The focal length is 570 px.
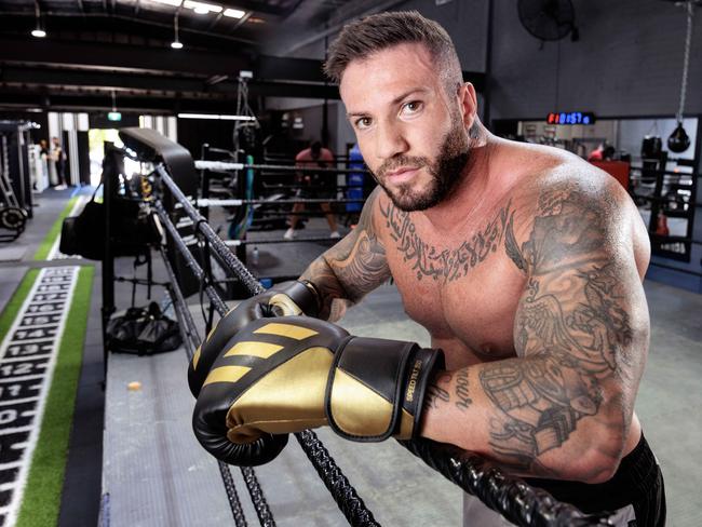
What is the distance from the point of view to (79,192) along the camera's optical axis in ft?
50.1

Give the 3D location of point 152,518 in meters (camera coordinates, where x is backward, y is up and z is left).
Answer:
(-1.72, -0.77, 0.59)

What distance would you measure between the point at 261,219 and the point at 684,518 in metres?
5.17

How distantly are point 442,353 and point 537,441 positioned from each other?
0.48ft

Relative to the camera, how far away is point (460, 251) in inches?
41.8

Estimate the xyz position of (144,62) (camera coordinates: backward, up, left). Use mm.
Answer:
(-8328, 2926, 3004)

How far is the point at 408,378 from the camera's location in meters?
0.66

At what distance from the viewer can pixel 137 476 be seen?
1938 millimetres

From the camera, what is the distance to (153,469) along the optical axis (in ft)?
6.51

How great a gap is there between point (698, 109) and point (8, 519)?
6018 millimetres

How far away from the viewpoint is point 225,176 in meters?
11.7

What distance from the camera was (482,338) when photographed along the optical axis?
1.04m

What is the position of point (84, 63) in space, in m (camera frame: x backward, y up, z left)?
(-8.34, 2.91, 3.87)

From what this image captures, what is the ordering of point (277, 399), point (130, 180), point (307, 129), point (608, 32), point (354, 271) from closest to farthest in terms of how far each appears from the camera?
point (277, 399), point (354, 271), point (130, 180), point (608, 32), point (307, 129)

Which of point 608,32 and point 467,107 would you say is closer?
point 467,107

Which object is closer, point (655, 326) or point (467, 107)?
point (467, 107)

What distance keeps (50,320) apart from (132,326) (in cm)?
179

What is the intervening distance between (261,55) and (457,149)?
7.93 metres

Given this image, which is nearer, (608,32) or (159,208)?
(159,208)

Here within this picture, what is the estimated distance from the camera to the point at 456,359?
117cm

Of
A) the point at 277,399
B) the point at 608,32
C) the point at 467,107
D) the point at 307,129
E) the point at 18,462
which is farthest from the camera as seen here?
the point at 307,129

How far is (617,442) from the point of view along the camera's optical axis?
0.67m

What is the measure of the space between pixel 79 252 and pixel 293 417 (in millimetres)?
3138
